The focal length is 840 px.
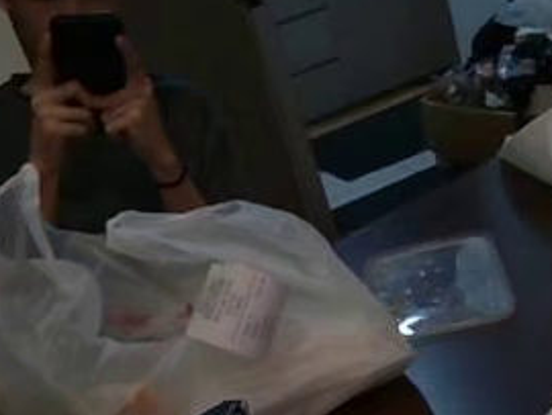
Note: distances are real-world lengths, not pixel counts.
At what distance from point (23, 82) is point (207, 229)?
0.650 m

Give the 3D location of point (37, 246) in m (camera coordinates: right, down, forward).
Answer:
(-0.148, 0.025, 0.537)

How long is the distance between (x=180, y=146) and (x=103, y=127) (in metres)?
0.186

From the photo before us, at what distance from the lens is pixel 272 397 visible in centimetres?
52.3

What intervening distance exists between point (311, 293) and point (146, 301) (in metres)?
0.122

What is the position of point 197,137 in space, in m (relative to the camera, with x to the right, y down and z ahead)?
(-0.105, -0.092, 1.175)

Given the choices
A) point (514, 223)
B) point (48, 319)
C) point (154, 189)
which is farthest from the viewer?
point (154, 189)

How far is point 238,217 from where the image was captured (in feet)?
1.992

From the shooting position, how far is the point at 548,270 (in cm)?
65.5

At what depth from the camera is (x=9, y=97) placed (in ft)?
3.691

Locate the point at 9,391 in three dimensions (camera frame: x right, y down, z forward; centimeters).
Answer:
(-16.2, 11.2, 51.2)

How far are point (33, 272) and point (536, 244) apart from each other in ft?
1.352

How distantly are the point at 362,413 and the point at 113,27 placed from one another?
0.570 m

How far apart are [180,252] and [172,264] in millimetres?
11

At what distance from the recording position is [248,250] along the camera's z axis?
578 millimetres

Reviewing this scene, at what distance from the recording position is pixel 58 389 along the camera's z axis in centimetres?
49.2

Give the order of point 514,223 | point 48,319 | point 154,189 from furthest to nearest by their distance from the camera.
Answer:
1. point 154,189
2. point 514,223
3. point 48,319

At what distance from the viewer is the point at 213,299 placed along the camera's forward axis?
53.3 centimetres

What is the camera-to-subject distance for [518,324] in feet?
1.942

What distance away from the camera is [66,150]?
982 mm

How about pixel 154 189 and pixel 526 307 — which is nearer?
pixel 526 307

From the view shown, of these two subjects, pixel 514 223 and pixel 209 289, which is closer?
pixel 209 289
